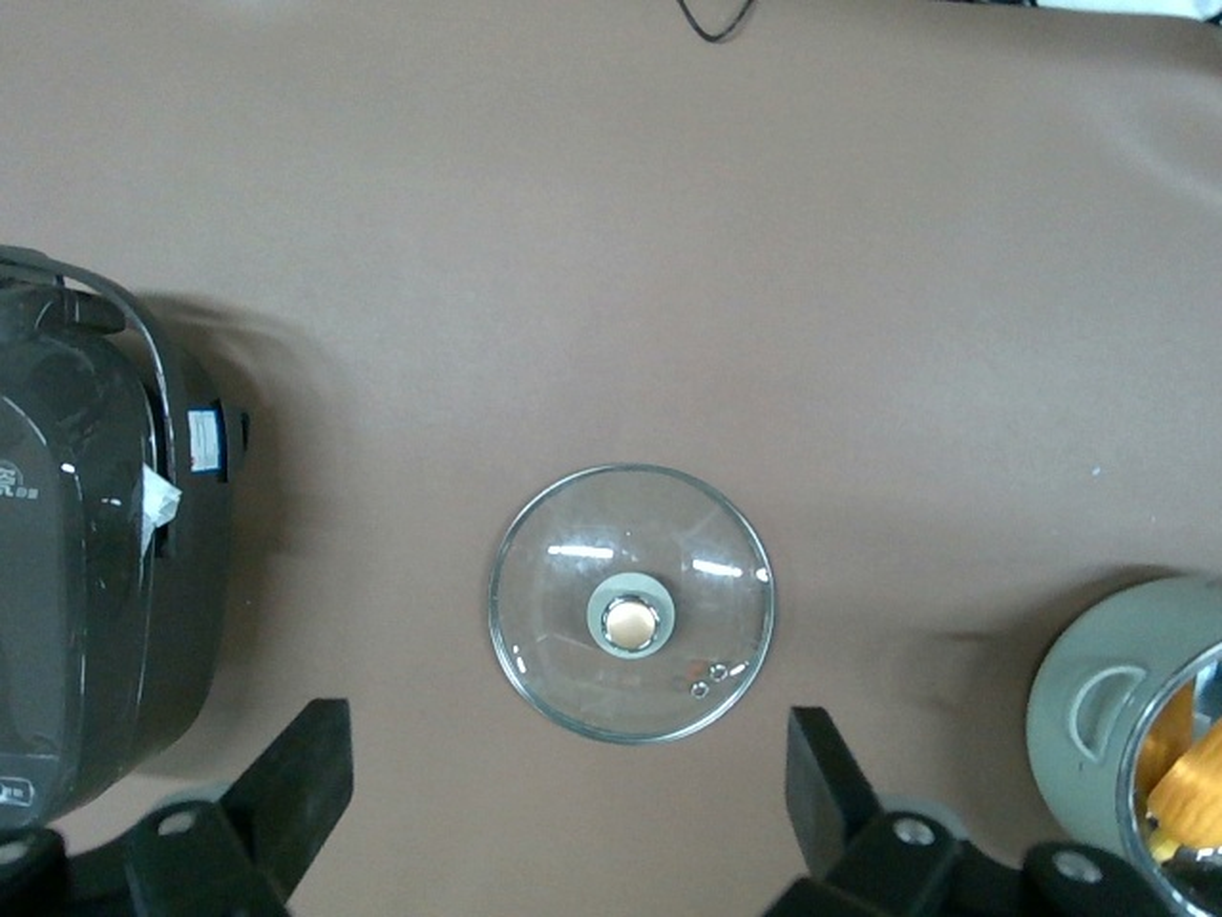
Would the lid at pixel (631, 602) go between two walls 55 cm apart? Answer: yes
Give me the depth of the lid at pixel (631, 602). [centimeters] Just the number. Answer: 57.5
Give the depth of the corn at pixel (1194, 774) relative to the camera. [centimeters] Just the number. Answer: 54.9
